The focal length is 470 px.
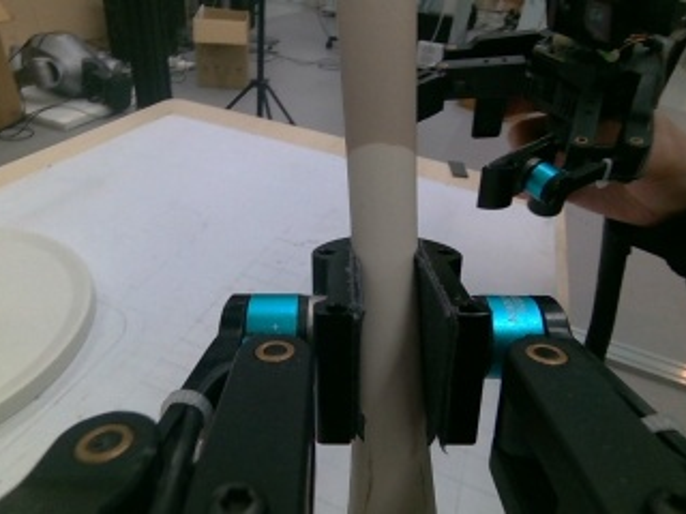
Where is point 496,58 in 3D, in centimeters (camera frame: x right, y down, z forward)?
(8.6, -11.2, 26.2)

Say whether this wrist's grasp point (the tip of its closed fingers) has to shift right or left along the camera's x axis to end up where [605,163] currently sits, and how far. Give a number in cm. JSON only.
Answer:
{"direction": "right", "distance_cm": 11.1}

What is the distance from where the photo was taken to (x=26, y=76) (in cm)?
208.4

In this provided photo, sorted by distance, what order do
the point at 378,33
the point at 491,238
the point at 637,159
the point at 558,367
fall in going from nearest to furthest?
1. the point at 558,367
2. the point at 378,33
3. the point at 637,159
4. the point at 491,238

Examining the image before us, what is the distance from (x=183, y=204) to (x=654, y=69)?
37.3 centimetres

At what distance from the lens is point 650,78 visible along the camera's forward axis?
22.0cm

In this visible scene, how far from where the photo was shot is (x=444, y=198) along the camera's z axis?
512 mm

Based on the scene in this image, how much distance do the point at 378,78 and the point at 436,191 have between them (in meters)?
0.443

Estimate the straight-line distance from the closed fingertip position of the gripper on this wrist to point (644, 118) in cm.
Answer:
17.8

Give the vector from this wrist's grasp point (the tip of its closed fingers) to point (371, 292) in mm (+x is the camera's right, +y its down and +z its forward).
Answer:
(-2, 0, -18)

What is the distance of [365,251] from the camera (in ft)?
0.315

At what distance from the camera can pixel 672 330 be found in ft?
4.822

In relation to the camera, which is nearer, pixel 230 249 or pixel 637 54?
pixel 637 54

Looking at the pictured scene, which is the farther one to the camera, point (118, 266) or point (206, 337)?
point (118, 266)

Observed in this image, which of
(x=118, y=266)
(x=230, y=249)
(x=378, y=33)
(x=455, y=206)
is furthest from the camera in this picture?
(x=455, y=206)

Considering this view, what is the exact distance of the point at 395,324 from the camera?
0.094 meters

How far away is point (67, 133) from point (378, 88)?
2.265m

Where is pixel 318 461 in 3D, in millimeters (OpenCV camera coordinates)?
(-13, 110, 248)

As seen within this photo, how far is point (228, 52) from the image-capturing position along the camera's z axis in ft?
8.214

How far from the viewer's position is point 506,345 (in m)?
0.080

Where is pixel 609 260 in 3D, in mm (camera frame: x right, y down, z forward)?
(197, 2, 345)

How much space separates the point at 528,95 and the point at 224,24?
2.554 metres

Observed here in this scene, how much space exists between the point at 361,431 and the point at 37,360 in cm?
25.4

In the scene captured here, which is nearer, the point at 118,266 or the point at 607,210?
the point at 607,210

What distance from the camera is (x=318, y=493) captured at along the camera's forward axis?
234mm

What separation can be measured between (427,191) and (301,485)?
0.491m

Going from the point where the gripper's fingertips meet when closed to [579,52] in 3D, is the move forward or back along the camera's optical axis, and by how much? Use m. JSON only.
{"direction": "forward", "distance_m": 0.118}
